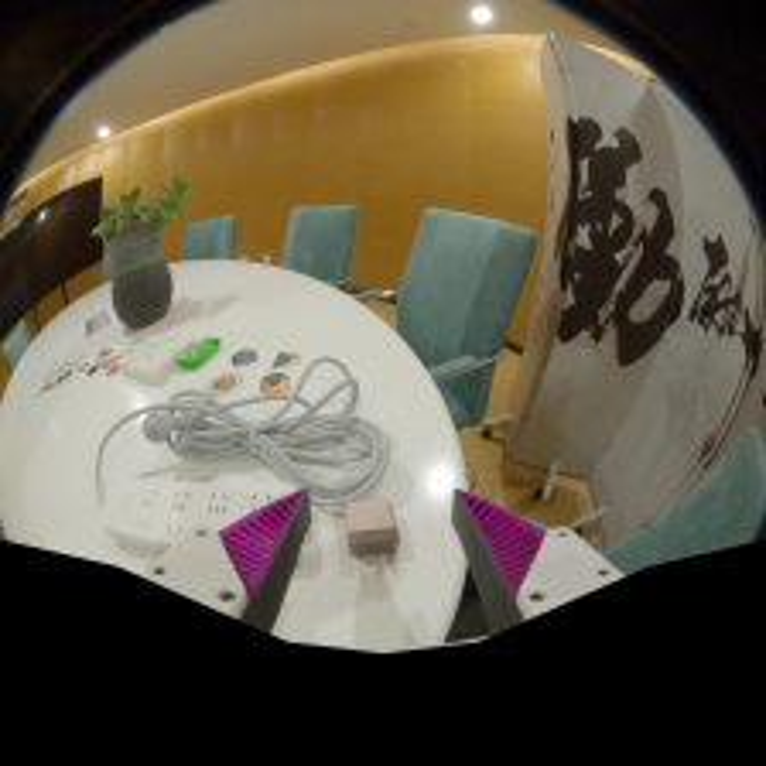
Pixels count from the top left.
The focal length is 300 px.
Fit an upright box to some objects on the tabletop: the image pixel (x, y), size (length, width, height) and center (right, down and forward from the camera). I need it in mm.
- beige power adapter: [371, 524]; [41, 38, 32]; [-10, 122, 229] mm
- coiled grey cable: [193, 425]; [394, 184, 66]; [-200, 85, 240] mm

